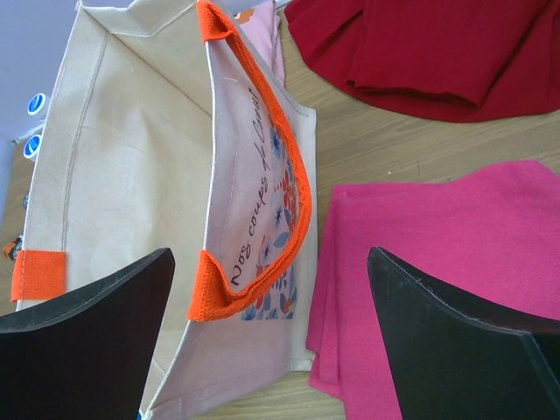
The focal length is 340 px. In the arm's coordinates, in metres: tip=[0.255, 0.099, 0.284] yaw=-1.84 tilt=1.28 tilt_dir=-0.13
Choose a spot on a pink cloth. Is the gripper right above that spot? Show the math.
Pink cloth: at (481, 231)
Going straight down, the gripper lands at: (378, 308)
Gap right in the image ≈ 0.111 m
Gap up in the image ≈ 0.066 m
Image right, in the arm's axes = (cos(yaw), sin(yaw)) = (cos(-1.84), sin(-1.84)) = (-0.266, -0.964)
Image up, in the arm's axes = (-sin(yaw), cos(yaw)) = (0.964, -0.266)
Move = gap right × image right + gap up × image up = 0.111 × (-0.266, -0.964) + 0.066 × (0.964, -0.266) = (0.034, -0.125) m
Target = tip + move = (0.255, 0.099) + (0.034, -0.125) = (0.289, -0.026) m
Length of the move = √(0.034² + (-0.125)²) = 0.130 m
Lined up (within 0.02 m)? 0.130 ≥ 0.02, so no
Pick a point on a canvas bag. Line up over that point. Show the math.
Canvas bag: at (129, 165)
Going straight down, the gripper lands at: (378, 308)
Gap right in the image ≈ -0.205 m
Gap up in the image ≈ 0.136 m
Image right, in the arm's axes = (cos(yaw), sin(yaw)) = (cos(-1.84), sin(-1.84)) = (-0.266, -0.964)
Image up, in the arm's axes = (-sin(yaw), cos(yaw)) = (0.964, -0.266)
Move = gap right × image right + gap up × image up = -0.205 × (-0.266, -0.964) + 0.136 × (0.964, -0.266) = (0.186, 0.161) m
Target = tip + move = (0.255, 0.099) + (0.186, 0.161) = (0.441, 0.260) m
Length of the move = √(0.186² + 0.161²) = 0.246 m
Lined up before the move (within 0.02 m)? 0.246 ≥ 0.02, so no
